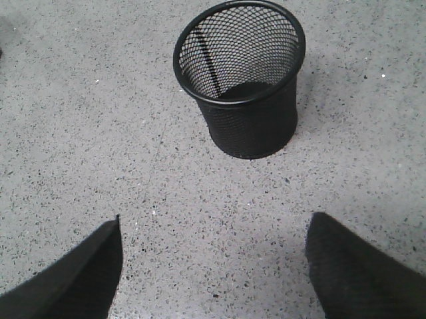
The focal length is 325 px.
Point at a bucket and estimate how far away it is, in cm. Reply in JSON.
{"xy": [243, 79], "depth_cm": 30.9}
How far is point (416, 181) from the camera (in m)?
0.252
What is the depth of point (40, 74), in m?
0.388
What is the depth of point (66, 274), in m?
0.079
